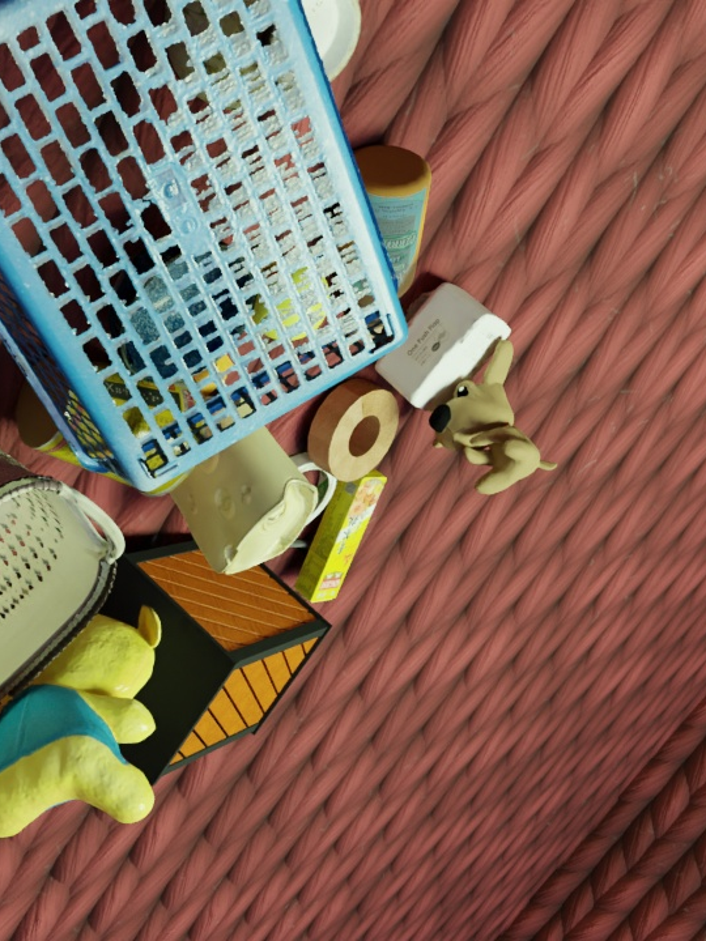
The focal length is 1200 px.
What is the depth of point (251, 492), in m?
0.944
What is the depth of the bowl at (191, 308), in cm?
85.4
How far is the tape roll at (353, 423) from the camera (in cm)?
111.7
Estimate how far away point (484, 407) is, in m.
1.044
